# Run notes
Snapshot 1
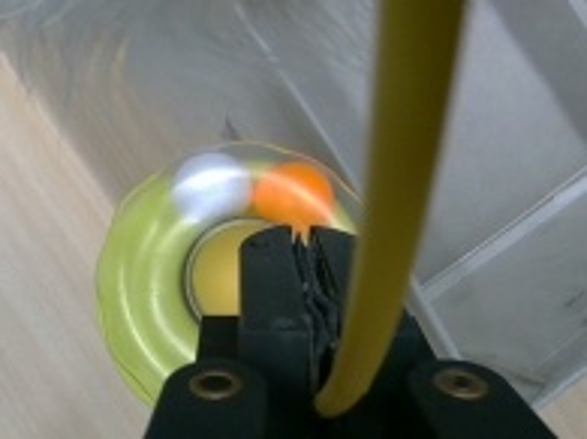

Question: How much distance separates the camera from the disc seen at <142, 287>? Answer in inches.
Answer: 6.5 inches

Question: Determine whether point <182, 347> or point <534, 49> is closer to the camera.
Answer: point <182, 347>

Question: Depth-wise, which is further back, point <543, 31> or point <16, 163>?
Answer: point <543, 31>

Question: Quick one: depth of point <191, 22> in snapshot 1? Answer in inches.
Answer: 17.2 inches

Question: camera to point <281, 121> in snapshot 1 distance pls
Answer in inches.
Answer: 17.8 inches

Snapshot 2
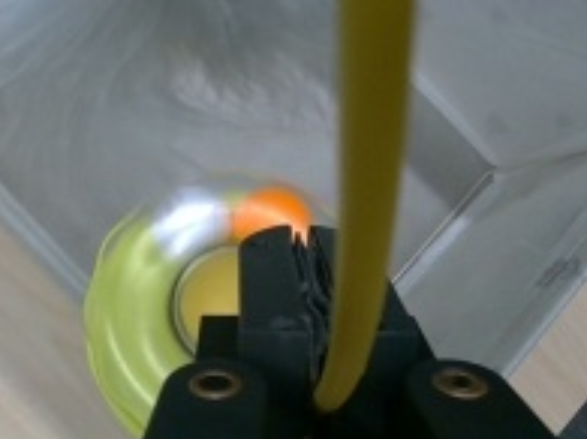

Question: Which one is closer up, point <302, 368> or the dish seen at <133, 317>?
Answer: point <302, 368>

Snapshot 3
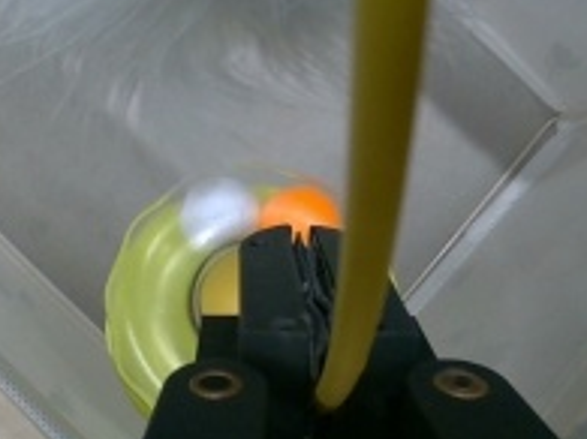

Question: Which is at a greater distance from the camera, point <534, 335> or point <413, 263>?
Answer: point <413, 263>

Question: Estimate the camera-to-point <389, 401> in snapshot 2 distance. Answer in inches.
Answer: 3.2 inches

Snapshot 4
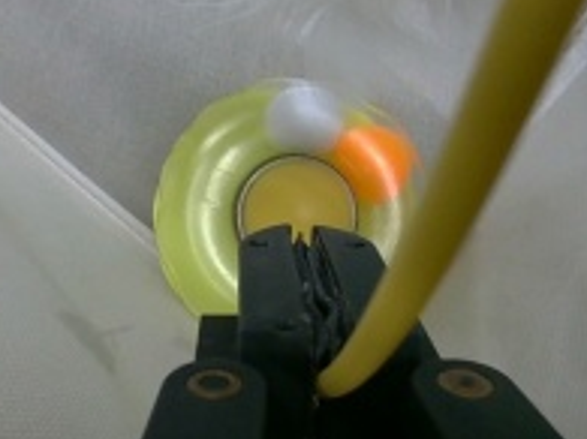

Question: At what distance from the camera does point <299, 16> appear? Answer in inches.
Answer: 9.7 inches

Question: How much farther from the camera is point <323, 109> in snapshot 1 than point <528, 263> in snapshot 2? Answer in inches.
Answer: 4.7 inches

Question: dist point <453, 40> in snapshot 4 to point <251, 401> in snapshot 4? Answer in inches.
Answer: 8.2 inches

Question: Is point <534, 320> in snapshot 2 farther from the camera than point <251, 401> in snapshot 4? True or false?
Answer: true

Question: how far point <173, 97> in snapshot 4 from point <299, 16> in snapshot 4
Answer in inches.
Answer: 2.2 inches

